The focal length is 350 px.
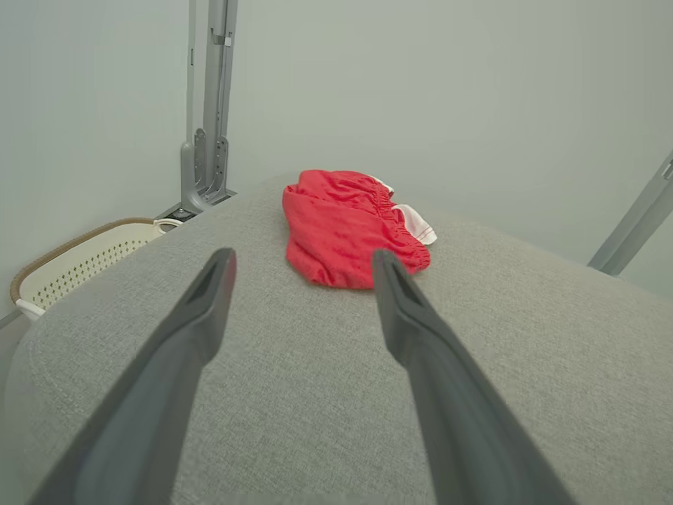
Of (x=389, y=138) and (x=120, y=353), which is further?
(x=389, y=138)

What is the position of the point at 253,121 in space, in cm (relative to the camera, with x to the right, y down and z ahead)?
(-21.2, -33.8, 85.2)

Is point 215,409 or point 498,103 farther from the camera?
point 498,103

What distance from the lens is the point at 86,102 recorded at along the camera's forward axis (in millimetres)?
493

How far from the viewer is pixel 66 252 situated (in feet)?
1.747

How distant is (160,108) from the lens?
2.178ft

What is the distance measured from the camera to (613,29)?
0.593m

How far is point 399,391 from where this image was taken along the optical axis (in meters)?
0.243

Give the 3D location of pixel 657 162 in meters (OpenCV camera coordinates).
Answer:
(0.589, -0.166, 0.669)

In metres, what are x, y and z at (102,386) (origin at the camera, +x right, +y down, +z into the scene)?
(-0.145, 0.084, 0.197)

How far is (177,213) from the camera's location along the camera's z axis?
85.5 centimetres

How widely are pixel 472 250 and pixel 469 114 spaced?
412mm

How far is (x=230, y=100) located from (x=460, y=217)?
2.127 ft

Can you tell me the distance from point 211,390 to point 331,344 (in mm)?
92

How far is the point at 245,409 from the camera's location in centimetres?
20.9

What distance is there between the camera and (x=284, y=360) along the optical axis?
9.45 inches

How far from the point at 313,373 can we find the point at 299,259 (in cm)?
10.6

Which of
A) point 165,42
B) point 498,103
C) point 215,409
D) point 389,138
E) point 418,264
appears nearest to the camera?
point 215,409

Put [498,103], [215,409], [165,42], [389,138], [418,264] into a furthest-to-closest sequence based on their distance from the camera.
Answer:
[389,138] > [498,103] > [165,42] > [418,264] > [215,409]

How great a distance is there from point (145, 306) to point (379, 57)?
683 mm

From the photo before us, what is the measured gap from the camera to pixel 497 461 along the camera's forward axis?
0.198 ft

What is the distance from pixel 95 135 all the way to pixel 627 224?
1026mm

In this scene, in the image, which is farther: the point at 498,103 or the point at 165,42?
the point at 498,103
